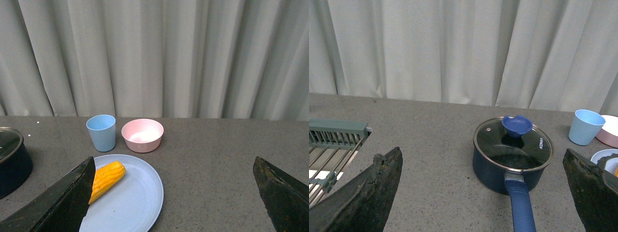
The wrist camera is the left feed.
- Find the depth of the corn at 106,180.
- 39.7 cm
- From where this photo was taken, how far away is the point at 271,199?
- 8.6 cm
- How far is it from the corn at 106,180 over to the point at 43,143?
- 29.9 cm
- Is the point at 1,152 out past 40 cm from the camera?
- Yes
